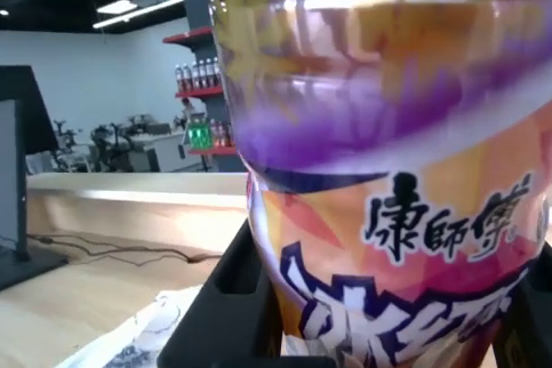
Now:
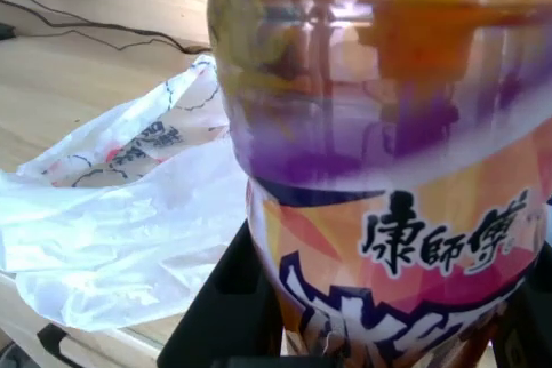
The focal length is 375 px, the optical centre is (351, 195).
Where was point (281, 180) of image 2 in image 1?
on the gripper
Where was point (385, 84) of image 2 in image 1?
moved
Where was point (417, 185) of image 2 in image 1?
moved
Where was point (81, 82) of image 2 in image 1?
[95, 308]
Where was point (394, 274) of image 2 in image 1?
moved
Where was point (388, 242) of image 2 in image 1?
moved
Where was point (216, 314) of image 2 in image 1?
on the gripper
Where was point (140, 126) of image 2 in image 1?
[101, 363]
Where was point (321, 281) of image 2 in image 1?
moved
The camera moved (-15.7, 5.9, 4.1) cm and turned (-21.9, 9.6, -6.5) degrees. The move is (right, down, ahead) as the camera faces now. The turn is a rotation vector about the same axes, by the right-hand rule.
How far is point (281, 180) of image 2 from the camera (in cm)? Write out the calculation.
Same point in image 1: it moves with the camera, so can't triangulate
Depth ≈ 6.2 cm
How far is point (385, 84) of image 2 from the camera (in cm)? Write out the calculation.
Same point in image 1: it moved, so can't triangulate
Depth ≈ 5.0 cm
